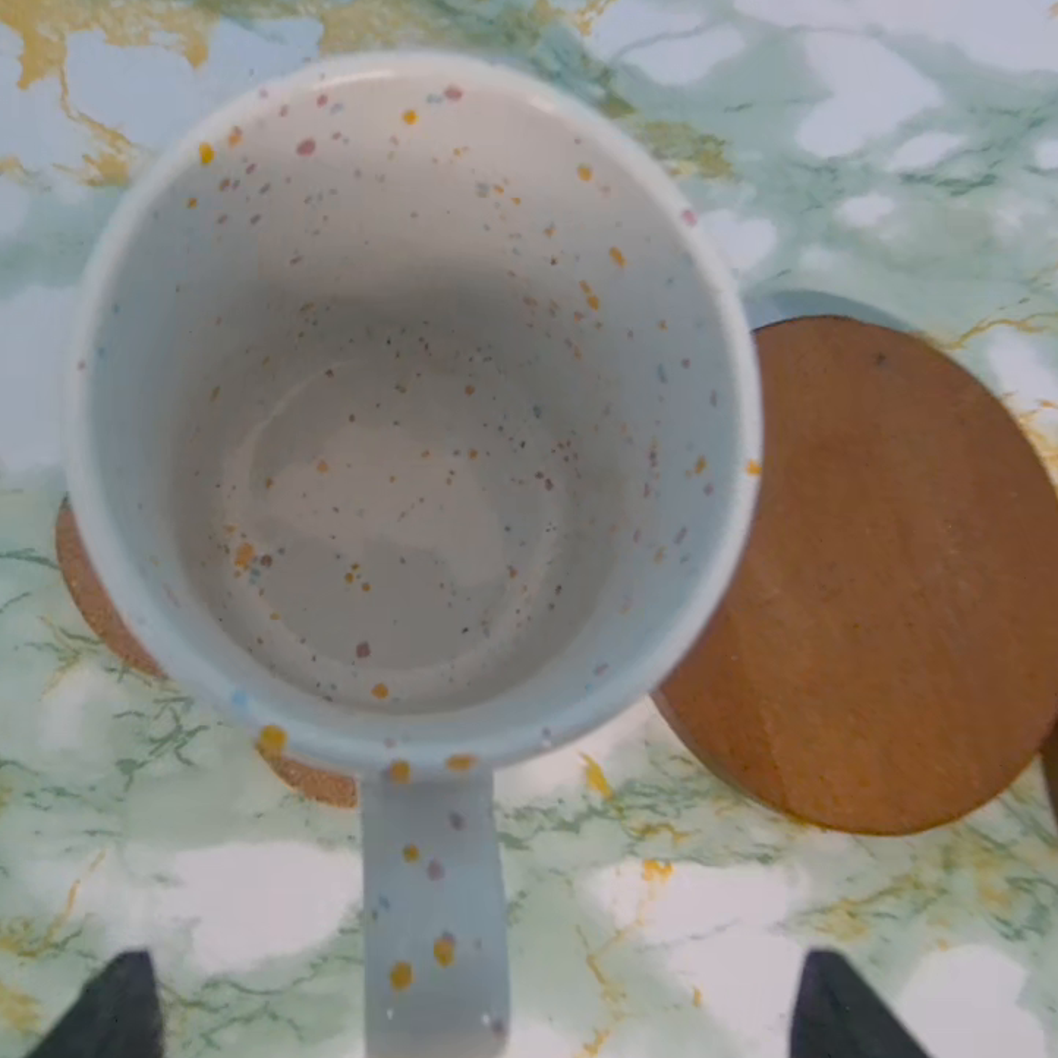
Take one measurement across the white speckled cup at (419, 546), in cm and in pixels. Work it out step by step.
True size ≈ 8.2 cm
Opposite edges: (180, 681), (754, 359)
Apparent size = √((754 − 180)² + (681 − 359)²) = 658 px
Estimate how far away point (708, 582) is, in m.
0.126
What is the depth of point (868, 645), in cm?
21.9
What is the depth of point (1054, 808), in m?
0.227
